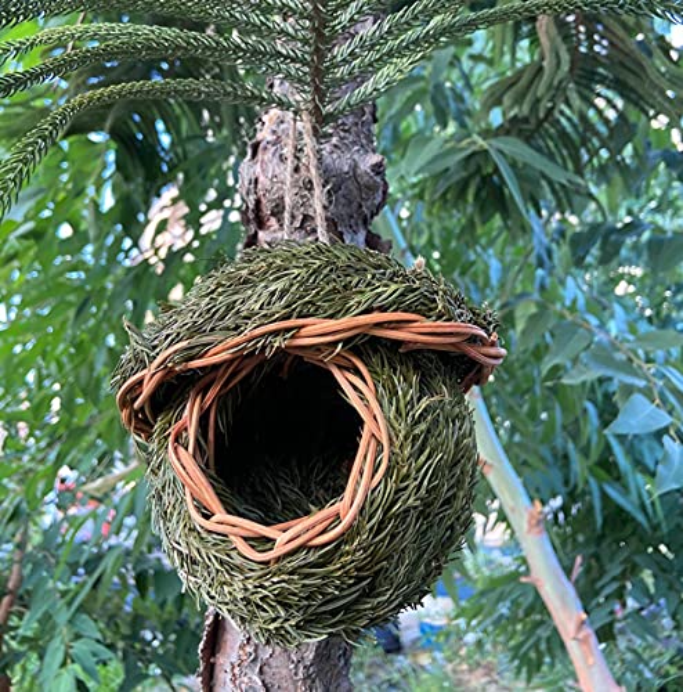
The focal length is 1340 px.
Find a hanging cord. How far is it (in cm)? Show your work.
Pixel: (315, 179)
Endpoints: (306, 111), (325, 244)
Size in the image = sqrt((325 - 306)**2 + (244 - 111)**2) = 134 px
True size ~ 6.0 cm
Depth = focal length * true size / size in the image = 1340 * 6.0 / 134 = 60.0 cm
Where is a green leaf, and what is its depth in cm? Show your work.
Pixel: (537, 161)
Endpoints: (492, 139), (585, 186)
Size in the image = sqrt((585 - 492)**2 + (186 - 139)**2) = 104 px
True size ~ 6.7 cm
Depth = focal length * true size / size in the image = 1340 * 6.7 / 104 = 86.3 cm
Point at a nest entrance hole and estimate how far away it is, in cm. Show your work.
Pixel: (285, 442)
Endpoints: (259, 522), (310, 363)
Size in the image = sqrt((310 - 259)**2 + (522 - 363)**2) = 167 px
True size ~ 7.7 cm
Depth = focal length * true size / size in the image = 1340 * 7.7 / 167 = 61.8 cm
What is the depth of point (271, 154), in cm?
70.5
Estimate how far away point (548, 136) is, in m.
1.07
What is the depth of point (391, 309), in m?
0.54
